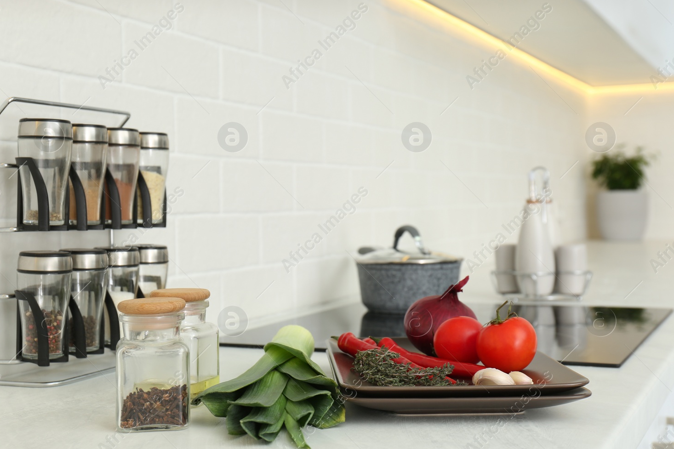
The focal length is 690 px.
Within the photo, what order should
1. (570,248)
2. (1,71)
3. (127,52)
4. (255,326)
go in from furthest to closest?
(570,248)
(255,326)
(127,52)
(1,71)

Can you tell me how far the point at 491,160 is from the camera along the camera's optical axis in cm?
252

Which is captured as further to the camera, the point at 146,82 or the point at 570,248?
the point at 570,248

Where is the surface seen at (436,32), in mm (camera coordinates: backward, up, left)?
(-2110, 584, -305)

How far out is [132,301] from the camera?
2.00ft

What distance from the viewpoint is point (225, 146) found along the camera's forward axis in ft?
4.28

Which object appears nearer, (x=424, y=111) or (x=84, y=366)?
(x=84, y=366)

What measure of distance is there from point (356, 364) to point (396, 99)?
1.26 meters

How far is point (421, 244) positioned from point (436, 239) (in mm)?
687

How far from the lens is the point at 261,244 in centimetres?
140

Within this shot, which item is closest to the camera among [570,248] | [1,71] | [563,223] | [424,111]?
[1,71]

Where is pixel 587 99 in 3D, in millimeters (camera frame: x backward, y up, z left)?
(-3787, 682, -1365)

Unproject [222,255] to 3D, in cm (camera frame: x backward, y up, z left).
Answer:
(-129, -6, 22)

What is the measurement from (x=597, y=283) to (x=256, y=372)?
145 cm

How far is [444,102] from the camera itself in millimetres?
2177

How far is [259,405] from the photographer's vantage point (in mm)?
611

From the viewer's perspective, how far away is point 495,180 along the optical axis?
2.56 m

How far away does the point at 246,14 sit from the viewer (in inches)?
53.3

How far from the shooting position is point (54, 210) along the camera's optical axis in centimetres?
83

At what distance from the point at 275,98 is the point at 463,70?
3.41 ft

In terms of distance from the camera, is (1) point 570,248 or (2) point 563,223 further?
(2) point 563,223

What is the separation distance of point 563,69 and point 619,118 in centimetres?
80

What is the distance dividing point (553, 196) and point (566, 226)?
24cm
